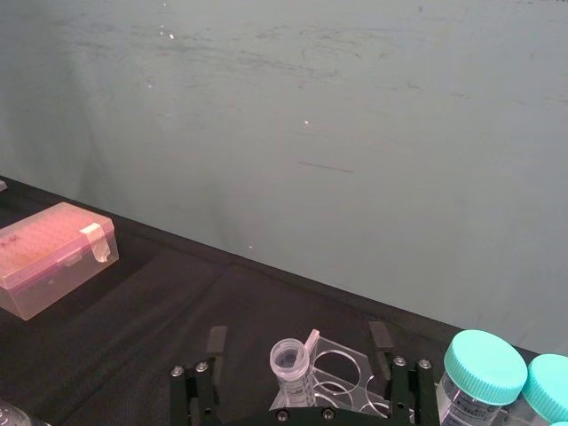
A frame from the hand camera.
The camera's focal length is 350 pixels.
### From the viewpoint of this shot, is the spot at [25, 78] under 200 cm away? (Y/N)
Y

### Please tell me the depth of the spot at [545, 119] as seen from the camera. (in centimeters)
50.2 cm

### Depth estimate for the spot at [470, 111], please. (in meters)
0.539 m

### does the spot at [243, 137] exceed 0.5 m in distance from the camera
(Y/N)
Y

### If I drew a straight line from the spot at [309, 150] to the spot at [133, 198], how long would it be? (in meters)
0.559 m

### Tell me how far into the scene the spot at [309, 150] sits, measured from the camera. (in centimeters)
69.1 cm

